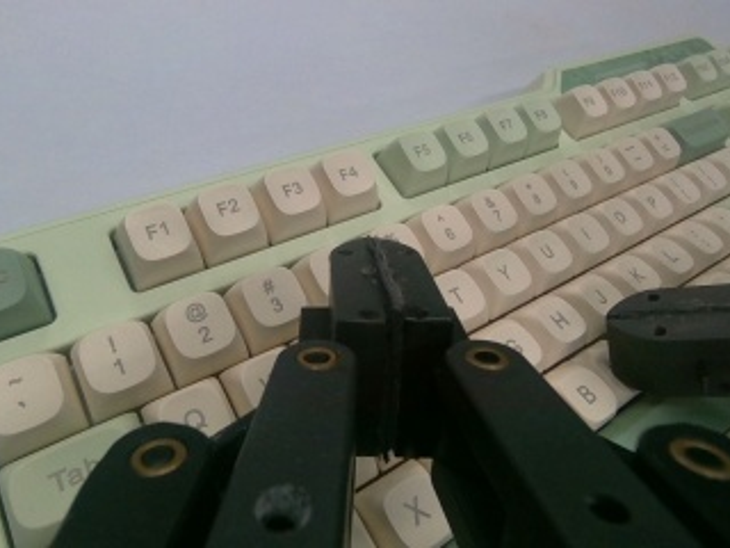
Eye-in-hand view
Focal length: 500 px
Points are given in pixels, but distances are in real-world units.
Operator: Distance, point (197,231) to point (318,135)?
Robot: 0.101 m
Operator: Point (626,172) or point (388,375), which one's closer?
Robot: point (388,375)
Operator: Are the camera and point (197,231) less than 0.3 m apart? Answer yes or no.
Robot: yes
